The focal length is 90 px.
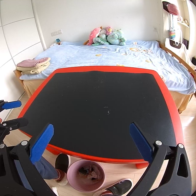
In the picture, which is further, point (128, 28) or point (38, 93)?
point (128, 28)

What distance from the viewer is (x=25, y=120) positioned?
0.421ft

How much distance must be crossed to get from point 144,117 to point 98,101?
0.606 feet

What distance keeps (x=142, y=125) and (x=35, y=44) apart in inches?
80.47

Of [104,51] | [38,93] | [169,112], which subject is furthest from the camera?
[104,51]

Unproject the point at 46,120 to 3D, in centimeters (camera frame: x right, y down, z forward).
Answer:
(-19.8, 8.6, 31.3)

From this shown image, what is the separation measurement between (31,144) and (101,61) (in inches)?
32.23

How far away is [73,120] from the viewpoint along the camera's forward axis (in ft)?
1.01

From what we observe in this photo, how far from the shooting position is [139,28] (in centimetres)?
109.7

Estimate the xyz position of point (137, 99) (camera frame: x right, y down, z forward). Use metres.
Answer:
(0.159, 0.005, 0.351)

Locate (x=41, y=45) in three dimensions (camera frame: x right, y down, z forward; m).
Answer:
(-1.167, -1.132, 1.476)

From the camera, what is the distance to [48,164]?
29.9cm

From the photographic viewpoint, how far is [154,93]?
0.37 meters

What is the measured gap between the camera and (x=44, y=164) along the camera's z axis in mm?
271

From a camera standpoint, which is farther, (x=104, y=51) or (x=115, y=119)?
(x=104, y=51)

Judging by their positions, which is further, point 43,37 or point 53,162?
point 43,37

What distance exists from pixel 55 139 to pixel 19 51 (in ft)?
5.37

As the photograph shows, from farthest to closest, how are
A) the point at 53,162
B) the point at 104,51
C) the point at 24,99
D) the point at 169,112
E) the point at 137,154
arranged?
the point at 24,99, the point at 104,51, the point at 53,162, the point at 169,112, the point at 137,154

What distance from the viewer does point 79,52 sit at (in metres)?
1.07

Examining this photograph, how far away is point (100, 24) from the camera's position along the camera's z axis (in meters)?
1.18

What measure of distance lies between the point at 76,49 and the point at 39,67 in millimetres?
640

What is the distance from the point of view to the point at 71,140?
10.03 inches

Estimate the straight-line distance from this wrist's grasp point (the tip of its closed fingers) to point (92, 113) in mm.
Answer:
196

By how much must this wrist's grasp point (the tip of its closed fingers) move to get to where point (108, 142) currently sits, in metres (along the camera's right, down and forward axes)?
(0.040, 0.091, 0.115)

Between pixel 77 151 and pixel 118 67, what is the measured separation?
1.642ft

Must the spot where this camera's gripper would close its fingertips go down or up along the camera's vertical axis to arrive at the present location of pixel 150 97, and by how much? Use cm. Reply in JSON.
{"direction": "up", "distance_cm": 3.8}

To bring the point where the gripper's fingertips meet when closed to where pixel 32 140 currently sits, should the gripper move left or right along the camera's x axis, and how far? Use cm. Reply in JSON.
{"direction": "left", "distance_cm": 5.4}
